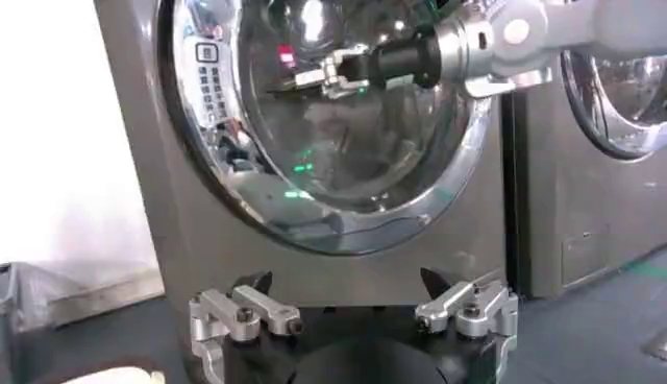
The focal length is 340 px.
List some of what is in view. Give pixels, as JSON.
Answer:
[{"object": "door", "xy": [344, 197]}]

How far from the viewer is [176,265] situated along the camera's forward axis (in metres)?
0.513

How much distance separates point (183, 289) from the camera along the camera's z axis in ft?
1.692

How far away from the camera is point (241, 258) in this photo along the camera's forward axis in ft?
1.779

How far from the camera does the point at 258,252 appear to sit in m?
0.554

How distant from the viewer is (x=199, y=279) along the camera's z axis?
515 mm

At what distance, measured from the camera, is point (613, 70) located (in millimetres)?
835

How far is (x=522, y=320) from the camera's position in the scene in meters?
0.779
